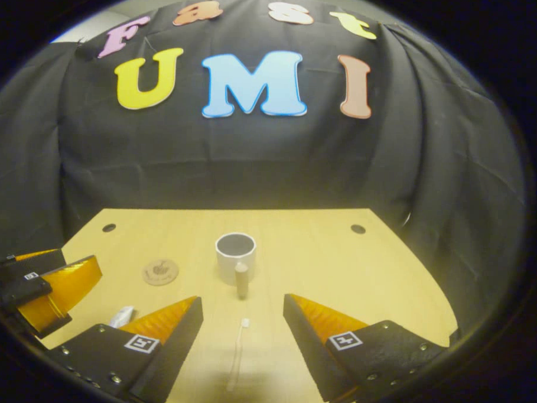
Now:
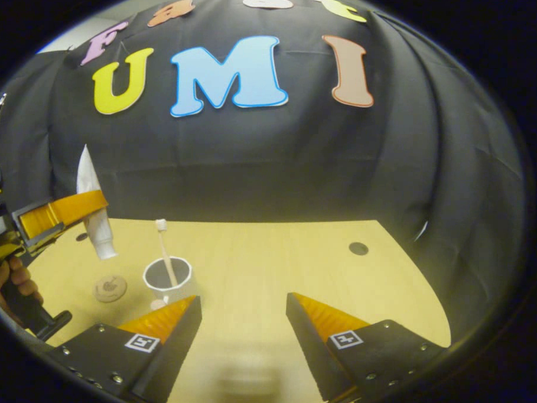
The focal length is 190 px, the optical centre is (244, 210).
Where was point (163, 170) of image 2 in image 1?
[192, 164]
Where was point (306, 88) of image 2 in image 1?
[321, 102]
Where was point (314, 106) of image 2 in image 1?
[326, 117]
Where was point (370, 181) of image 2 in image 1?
[364, 177]
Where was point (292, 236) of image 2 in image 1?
[307, 220]
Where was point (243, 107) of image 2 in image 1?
[269, 115]
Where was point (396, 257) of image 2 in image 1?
[388, 235]
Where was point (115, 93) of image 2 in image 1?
[142, 89]
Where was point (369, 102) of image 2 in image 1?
[368, 114]
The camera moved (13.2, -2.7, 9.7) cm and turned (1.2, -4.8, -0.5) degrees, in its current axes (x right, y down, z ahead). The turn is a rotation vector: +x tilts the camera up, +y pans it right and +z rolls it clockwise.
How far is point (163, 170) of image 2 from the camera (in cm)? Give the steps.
Match in image 1: (192, 164)
Lens distortion: too large to triangulate
Depth ≈ 56.4 cm
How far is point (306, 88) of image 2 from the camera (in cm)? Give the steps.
Match in image 1: (321, 102)
Lens distortion: too large to triangulate
Depth ≈ 38.1 cm
